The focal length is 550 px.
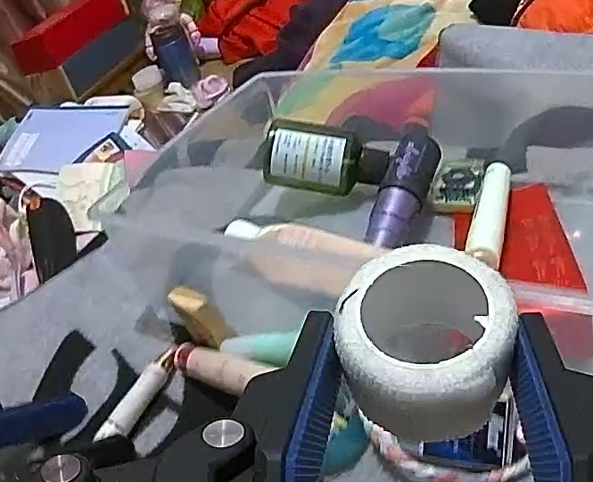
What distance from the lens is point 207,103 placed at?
3.694 feet

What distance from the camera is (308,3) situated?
1.01m

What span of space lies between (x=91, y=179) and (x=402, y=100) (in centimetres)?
69.7

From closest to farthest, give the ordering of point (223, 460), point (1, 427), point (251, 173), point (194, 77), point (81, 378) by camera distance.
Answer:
1. point (223, 460)
2. point (1, 427)
3. point (81, 378)
4. point (251, 173)
5. point (194, 77)

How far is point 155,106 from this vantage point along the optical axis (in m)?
1.13

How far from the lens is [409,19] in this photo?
0.71 meters

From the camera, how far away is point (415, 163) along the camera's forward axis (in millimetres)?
293

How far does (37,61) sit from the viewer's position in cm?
115.6

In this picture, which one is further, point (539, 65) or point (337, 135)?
point (539, 65)

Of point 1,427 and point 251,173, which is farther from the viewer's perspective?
point 251,173

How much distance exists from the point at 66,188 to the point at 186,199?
640 millimetres

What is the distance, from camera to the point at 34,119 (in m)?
1.01

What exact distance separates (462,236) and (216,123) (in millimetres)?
163

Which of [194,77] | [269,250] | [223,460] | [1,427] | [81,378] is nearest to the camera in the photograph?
[223,460]

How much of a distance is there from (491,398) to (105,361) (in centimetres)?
23.9

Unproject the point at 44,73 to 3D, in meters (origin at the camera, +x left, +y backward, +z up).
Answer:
(0.621, -1.180, 0.373)

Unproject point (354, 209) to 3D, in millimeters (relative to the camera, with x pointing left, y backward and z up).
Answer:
(-35, -333, 19)

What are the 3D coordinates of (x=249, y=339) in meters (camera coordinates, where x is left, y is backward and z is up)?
(0.021, -0.234, -0.042)

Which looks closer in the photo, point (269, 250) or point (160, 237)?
point (269, 250)

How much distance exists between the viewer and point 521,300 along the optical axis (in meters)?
0.15

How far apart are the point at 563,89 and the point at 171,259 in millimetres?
212

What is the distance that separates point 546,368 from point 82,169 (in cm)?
91.1

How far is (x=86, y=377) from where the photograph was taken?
0.929 ft
